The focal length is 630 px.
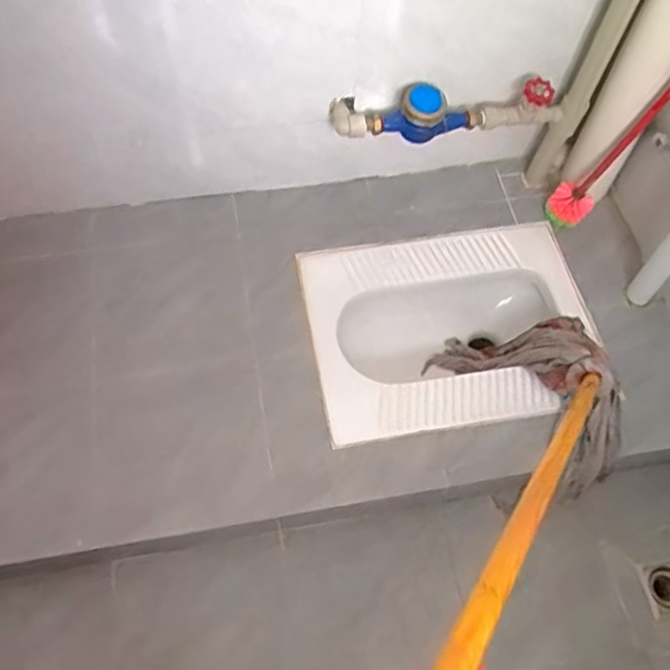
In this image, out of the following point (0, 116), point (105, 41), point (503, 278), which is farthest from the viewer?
point (503, 278)

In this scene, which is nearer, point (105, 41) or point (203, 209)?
point (105, 41)

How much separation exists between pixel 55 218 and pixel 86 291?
0.199m

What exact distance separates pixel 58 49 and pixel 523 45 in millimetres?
833

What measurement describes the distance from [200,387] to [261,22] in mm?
665

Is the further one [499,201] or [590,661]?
[499,201]

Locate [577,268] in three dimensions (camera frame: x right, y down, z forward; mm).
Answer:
(524, -144, 1361)

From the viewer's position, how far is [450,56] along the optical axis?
1197 mm

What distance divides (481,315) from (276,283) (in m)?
0.463

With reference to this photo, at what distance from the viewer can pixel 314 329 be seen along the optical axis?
1.250 metres

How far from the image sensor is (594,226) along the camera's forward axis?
1.417 m

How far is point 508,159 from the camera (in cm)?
148.0

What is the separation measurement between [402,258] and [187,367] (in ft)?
1.678

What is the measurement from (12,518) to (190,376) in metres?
0.386

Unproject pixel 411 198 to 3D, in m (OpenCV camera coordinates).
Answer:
(0.174, -0.308, 1.422)

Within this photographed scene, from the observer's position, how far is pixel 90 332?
4.119ft

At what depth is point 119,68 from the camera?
1.106m

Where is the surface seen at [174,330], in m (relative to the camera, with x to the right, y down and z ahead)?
(-0.323, -0.009, 1.261)

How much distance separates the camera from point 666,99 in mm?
1139

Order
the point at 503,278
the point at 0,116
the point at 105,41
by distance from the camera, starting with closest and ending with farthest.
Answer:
1. the point at 105,41
2. the point at 0,116
3. the point at 503,278

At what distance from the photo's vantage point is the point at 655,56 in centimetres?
112.5

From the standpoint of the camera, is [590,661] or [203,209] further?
[203,209]

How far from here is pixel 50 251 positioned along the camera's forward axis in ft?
4.342
